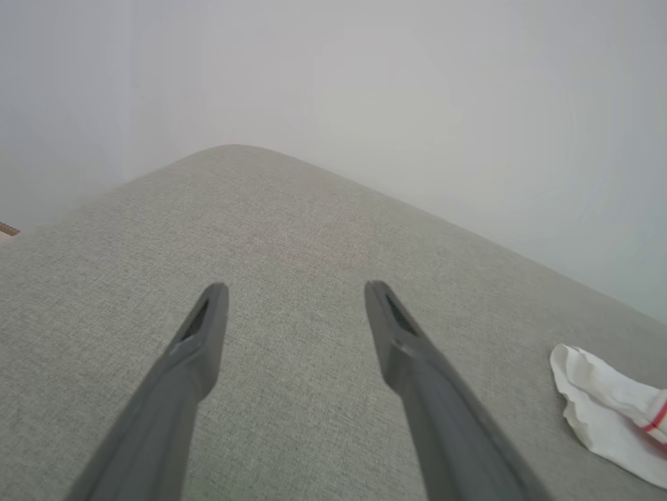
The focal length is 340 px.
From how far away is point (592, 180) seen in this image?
22.39 inches

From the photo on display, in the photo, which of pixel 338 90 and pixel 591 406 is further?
pixel 338 90

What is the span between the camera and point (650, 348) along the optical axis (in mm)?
363

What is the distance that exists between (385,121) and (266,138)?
8.97 inches

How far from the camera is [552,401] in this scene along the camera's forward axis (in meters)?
0.249

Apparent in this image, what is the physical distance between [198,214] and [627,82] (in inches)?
23.74

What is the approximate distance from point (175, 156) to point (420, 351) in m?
0.796

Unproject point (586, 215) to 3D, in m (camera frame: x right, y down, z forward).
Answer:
(0.417, -0.058, 0.596)

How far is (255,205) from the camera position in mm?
343

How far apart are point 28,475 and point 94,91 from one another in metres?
0.726

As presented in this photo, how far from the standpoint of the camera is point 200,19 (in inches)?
23.27

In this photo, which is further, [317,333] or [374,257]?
[374,257]

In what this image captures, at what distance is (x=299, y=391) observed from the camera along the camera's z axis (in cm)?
19.5

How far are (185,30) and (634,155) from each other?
30.35 inches

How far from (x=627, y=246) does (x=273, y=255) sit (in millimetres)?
633

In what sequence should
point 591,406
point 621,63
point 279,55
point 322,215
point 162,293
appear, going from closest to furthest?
point 162,293
point 591,406
point 322,215
point 621,63
point 279,55

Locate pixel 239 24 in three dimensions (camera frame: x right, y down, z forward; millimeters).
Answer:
(-162, -389, 580)

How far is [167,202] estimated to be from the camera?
31.0cm

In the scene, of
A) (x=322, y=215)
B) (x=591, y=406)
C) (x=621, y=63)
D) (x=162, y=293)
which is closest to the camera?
(x=162, y=293)

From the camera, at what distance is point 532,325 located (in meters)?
0.315

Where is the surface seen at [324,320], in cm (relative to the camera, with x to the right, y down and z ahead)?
(-0.7, 5.0, 24.1)

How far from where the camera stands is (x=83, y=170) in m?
0.671
